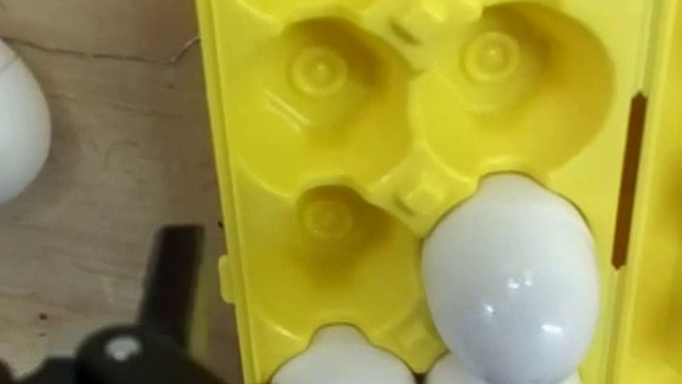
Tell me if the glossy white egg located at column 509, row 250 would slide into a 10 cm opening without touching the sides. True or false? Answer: True.
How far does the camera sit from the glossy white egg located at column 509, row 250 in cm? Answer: 22.6
